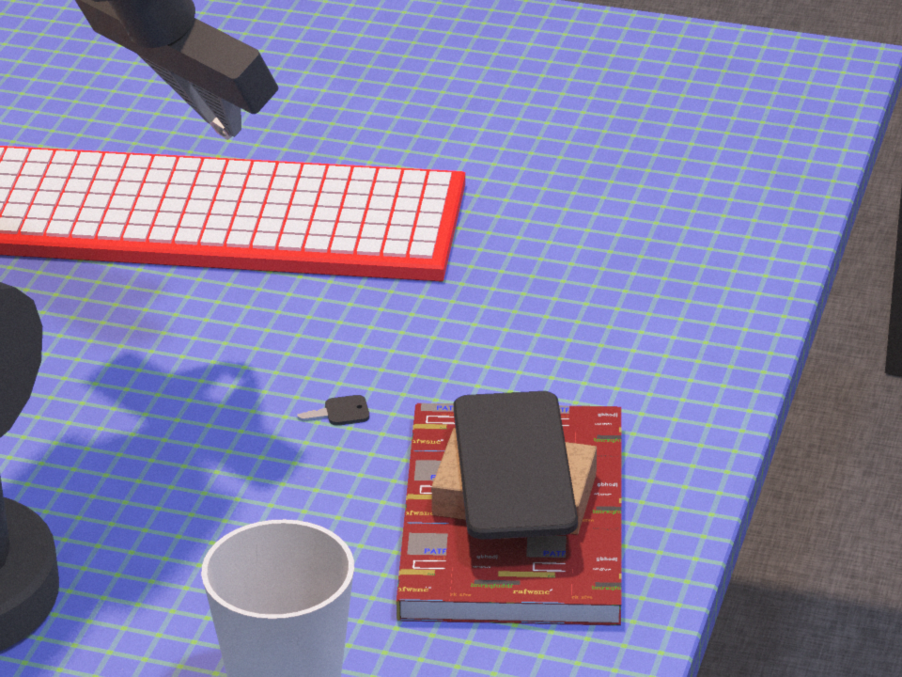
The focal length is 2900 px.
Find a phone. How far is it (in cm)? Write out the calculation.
Position in the image: (514, 465)
Edges: (461, 471), (567, 458)
Size in pixels = √((567 - 461)² + (471 - 458)²) = 107 px
True size ≈ 6.8 cm
Distance from the camera = focal length · true size / size in pixels = 2900 · 6.8 / 107 = 184.3 cm
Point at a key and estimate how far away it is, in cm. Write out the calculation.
Position in the image: (340, 411)
Edges: (298, 416), (368, 407)
Size in pixels = √((368 - 298)² + (416 - 407)²) = 71 px
True size ≈ 4.7 cm
Distance from the camera = focal length · true size / size in pixels = 2900 · 4.7 / 71 = 192.0 cm
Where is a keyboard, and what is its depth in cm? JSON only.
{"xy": [228, 212], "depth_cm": 212.2}
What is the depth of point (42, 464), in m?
1.910
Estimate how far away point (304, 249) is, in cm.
208.4
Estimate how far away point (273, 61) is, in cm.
233.4
